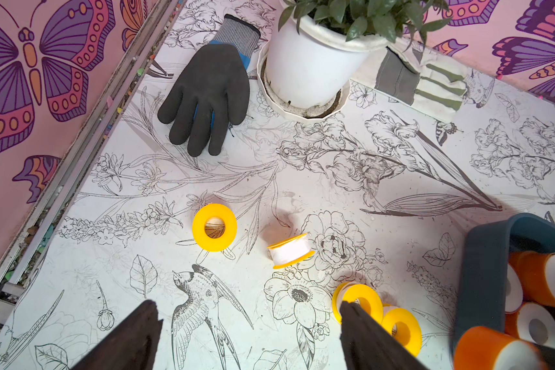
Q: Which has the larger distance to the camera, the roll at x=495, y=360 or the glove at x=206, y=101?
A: The more distant is the glove.
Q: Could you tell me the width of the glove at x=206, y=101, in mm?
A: Something like 111 millimetres.
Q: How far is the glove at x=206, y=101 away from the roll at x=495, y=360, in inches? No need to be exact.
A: Around 15 inches.
